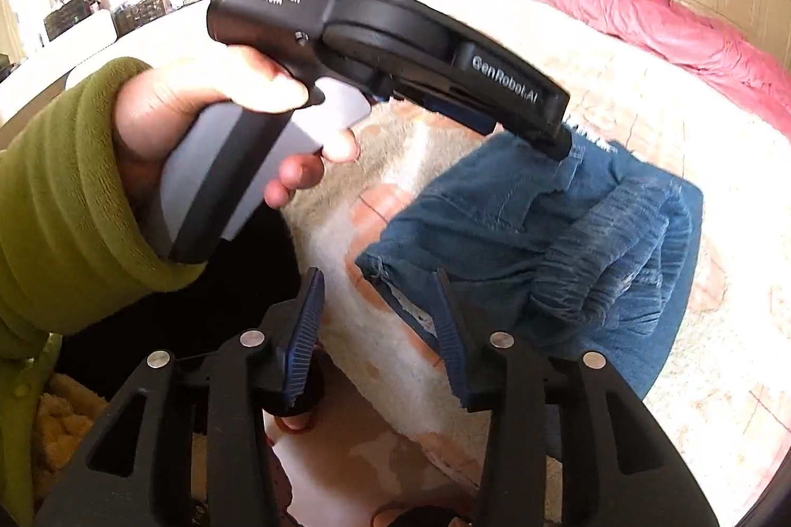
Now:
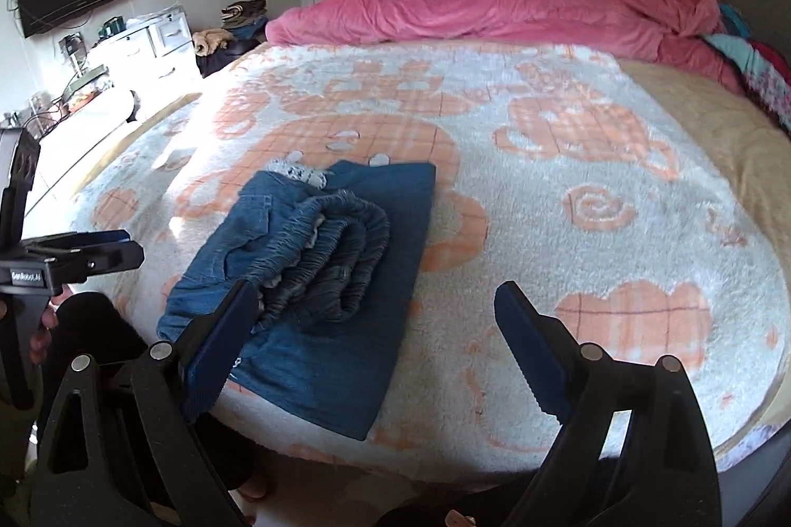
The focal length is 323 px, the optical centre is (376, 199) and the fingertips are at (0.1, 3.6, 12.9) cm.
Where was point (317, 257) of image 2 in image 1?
[642, 252]
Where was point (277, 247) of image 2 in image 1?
[613, 219]
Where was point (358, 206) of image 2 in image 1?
[683, 211]
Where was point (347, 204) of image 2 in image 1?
[677, 204]
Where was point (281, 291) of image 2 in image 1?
[610, 280]
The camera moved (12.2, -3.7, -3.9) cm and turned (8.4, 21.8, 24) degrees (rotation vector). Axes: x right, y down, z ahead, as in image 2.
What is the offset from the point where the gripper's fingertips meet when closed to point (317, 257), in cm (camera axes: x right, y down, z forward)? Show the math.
Same point in image 1: (642, 252)
Lens distortion: too large to triangulate
Depth by eye ~ 19.8 cm
Right of the camera ~ -3.7 cm
Down from the camera ~ 3.7 cm
Offset = (right, down, depth) - fingertips = (-3.7, 3.7, 19.8) - (0.1, 3.6, 12.9) = (-3.8, 0.1, 6.9) cm
Would closing now pinch that exact spot? no
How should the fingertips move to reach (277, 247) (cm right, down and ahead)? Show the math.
Same point in image 1: (613, 219)
Lens distortion: too large to triangulate
Depth by eye ~ 19.5 cm
Right of the camera ~ -6.2 cm
Down from the camera ~ 3.0 cm
Offset = (right, down, depth) - fingertips = (-6.2, 3.0, 19.5) - (0.1, 3.6, 12.9) = (-6.3, -0.6, 6.6) cm
Would closing now pinch that exact spot? no
